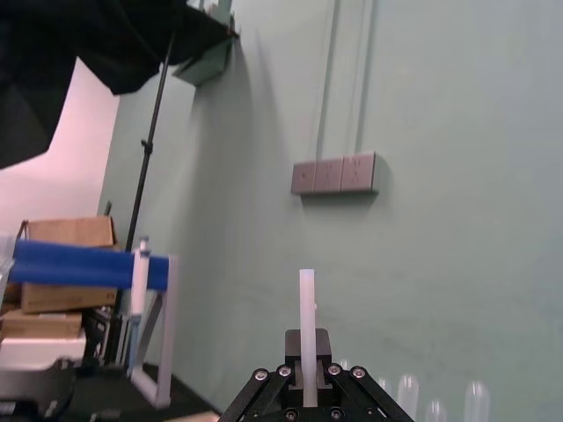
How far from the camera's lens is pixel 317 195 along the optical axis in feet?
3.061

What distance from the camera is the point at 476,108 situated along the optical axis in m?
0.674

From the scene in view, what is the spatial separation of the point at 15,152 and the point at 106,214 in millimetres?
1251

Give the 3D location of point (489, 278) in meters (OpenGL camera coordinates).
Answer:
(0.359, -0.108, -0.602)

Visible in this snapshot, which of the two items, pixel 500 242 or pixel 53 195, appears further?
pixel 53 195

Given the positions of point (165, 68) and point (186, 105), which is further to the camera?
point (186, 105)

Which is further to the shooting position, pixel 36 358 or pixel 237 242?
pixel 36 358

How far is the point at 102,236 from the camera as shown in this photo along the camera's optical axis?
171.4 centimetres

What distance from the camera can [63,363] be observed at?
0.413 metres

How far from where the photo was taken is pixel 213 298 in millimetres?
1199

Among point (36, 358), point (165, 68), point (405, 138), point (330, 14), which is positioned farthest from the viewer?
point (36, 358)

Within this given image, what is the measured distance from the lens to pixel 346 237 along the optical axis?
2.764 feet

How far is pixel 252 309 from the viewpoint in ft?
3.412

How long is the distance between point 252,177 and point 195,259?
0.414 m

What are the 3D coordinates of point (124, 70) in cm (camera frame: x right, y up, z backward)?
(-57.7, 52.5, -123.6)

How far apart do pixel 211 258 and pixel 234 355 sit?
353mm

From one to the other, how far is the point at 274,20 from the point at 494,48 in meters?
0.819

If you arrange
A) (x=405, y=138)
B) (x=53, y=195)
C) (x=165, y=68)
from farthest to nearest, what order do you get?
(x=53, y=195)
(x=165, y=68)
(x=405, y=138)

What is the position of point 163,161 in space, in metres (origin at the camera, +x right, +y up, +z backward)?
(-0.612, 0.278, -1.738)

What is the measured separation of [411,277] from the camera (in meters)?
0.706

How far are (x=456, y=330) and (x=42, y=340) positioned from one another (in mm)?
1634

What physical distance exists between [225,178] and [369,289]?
2.365ft

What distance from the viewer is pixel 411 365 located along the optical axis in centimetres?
67.2
